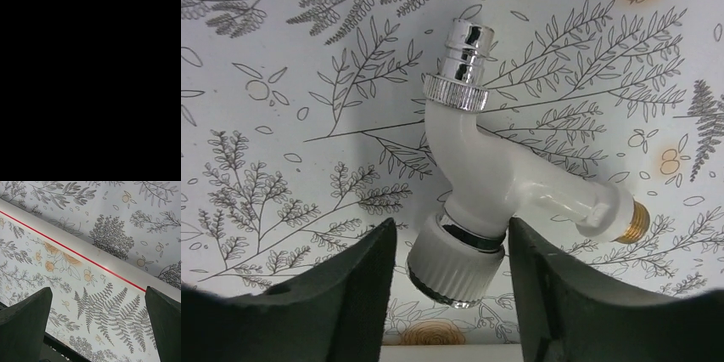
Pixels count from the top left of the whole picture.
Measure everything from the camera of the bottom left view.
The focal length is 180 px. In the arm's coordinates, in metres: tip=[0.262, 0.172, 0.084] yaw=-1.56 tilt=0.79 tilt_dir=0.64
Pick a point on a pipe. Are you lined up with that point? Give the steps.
Pipe: at (92, 259)
Going straight down, the gripper lands at: (122, 275)
Gap right in the picture ≈ -0.036 m
Gap up in the picture ≈ 0.014 m
Picture right, in the arm's axes = (cos(yaw), sin(yaw)) = (cos(-1.56), sin(-1.56)) = (0.011, -1.000)
Picture up, in the arm's axes = (-sin(yaw), cos(yaw)) = (1.000, 0.011)
Move = gap right · picture right + gap up · picture up = -0.036 · (0.011, -1.000) + 0.014 · (1.000, 0.011) = (0.014, 0.036) m
New position = tip + move = (0.262, 0.172) + (0.014, 0.036) = (0.276, 0.208) m
Length of the move = √(0.014² + 0.036²) = 0.039 m
Lined up (within 0.02 m)? 0.039 ≥ 0.02, so no
